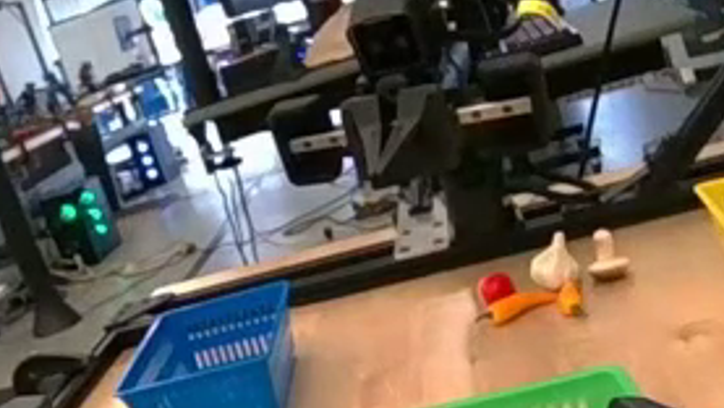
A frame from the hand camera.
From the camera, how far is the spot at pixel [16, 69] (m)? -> 4.606 m
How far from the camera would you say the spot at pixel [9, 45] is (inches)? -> 180.7 in
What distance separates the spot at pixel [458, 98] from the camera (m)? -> 0.587 m
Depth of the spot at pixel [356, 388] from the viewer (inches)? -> 23.0 in
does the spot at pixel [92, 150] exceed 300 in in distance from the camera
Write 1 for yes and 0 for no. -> 0
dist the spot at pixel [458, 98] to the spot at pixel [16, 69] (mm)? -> 4530 mm
